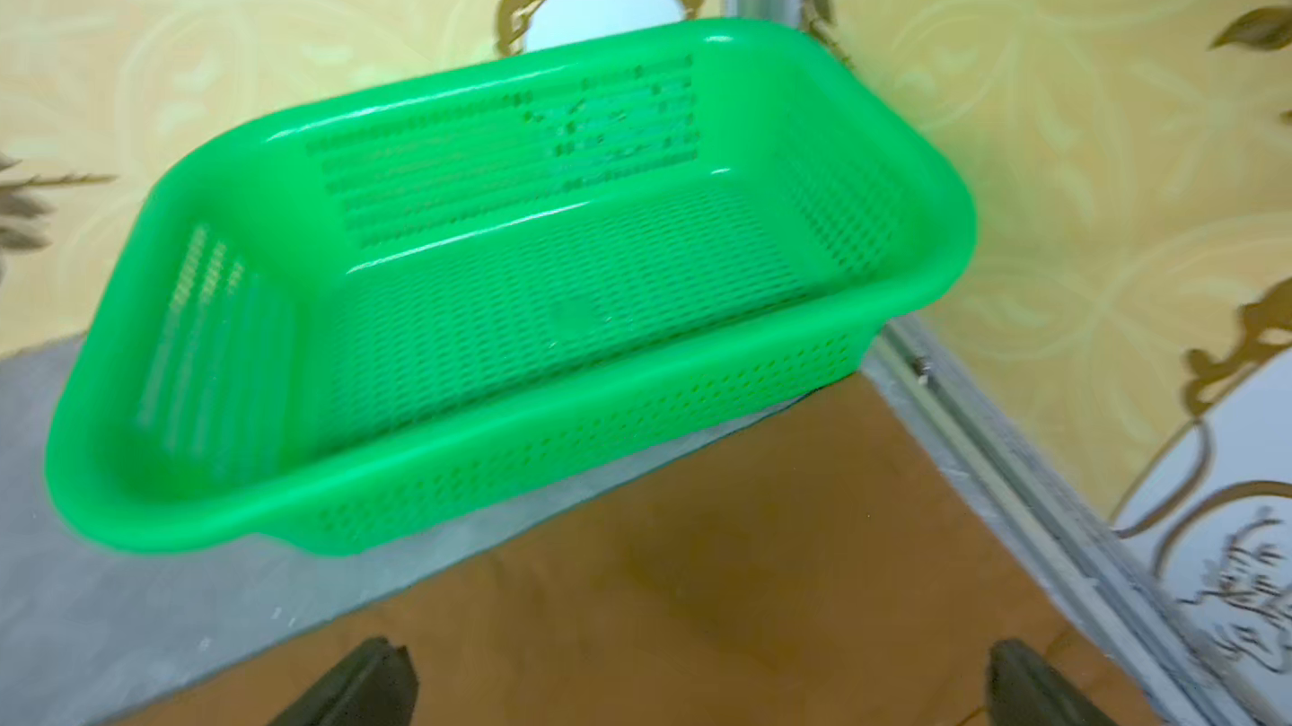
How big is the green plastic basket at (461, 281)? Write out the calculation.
True size ~ 38.9 cm
Edges: (55, 421), (912, 131)
Apparent size = sqrt((912 - 55)**2 + (421 - 131)**2) = 905 px
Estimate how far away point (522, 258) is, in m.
0.41
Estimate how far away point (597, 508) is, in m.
0.29
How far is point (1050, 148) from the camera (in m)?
0.29
